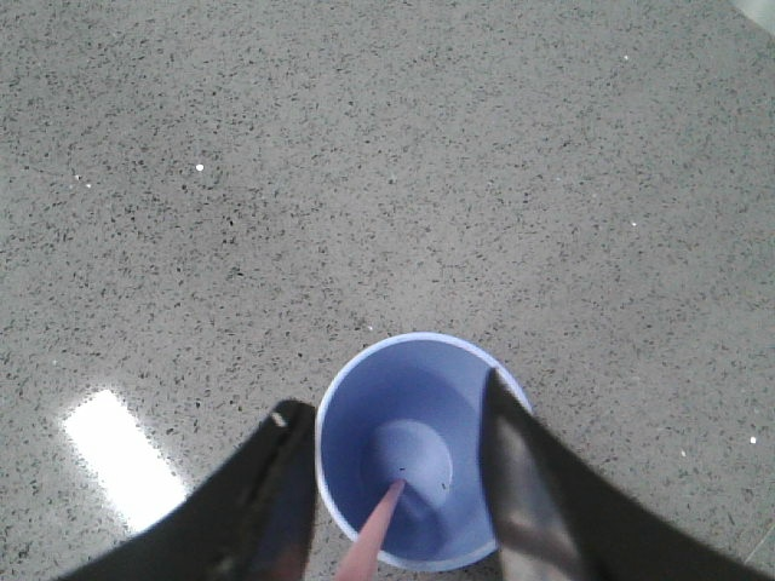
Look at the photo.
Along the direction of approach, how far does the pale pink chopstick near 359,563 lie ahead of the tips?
0.020 meters
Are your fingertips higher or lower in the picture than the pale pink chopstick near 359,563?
higher
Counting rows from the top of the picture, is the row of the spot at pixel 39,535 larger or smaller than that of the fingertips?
larger
